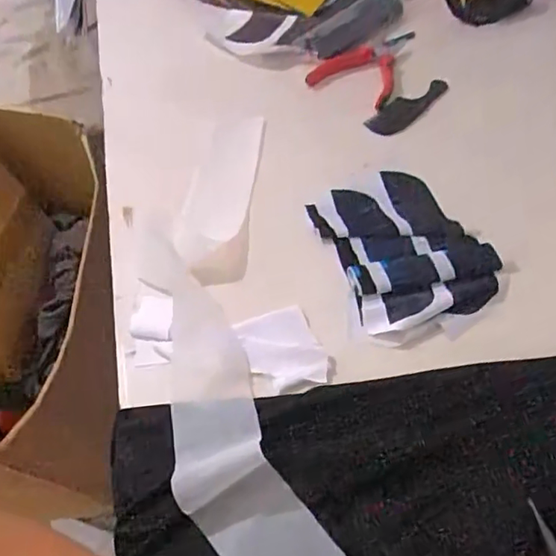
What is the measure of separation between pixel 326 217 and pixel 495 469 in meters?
0.283

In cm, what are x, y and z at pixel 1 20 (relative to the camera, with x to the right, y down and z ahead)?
(-73.1, -68.2, 147.5)

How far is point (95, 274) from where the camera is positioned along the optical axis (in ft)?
2.826

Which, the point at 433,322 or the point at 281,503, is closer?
the point at 281,503

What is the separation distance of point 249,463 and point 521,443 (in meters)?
0.209

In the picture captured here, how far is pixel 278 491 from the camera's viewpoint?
389 mm

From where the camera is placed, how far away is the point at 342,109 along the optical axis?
2.368 feet

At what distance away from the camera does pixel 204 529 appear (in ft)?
1.255

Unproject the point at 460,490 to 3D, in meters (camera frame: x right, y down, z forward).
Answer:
(0.134, 0.156, 0.409)

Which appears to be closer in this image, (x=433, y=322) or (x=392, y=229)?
(x=433, y=322)

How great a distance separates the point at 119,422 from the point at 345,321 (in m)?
0.210

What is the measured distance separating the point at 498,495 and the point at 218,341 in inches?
9.71

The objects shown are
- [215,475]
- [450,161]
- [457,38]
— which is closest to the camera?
[215,475]

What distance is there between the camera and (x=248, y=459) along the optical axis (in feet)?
1.250

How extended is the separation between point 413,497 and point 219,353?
0.619 feet

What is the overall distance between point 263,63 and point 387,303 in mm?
460

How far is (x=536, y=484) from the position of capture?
405 mm

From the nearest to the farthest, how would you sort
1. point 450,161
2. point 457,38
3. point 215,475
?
point 215,475, point 450,161, point 457,38

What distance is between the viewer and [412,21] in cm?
86.8

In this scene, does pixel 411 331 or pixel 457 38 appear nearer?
pixel 411 331

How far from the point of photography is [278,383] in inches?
18.13

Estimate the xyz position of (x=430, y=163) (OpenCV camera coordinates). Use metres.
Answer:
(0.194, -0.146, 0.709)

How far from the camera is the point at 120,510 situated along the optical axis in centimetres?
39.6
